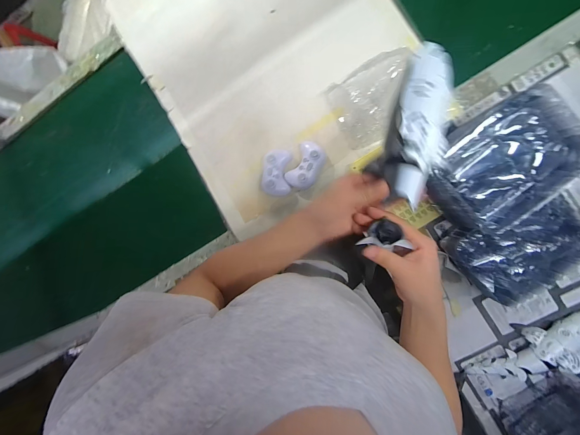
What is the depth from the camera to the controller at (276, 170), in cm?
65.4
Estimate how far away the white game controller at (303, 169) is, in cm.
64.5
